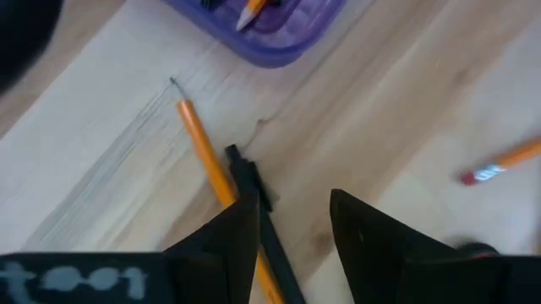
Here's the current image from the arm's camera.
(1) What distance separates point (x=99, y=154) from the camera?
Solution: 146 millimeters
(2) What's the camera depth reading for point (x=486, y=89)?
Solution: 160 millimeters
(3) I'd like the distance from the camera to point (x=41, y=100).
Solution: 143 millimeters
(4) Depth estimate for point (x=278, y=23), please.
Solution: 149 millimeters
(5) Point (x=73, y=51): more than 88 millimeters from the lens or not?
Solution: yes
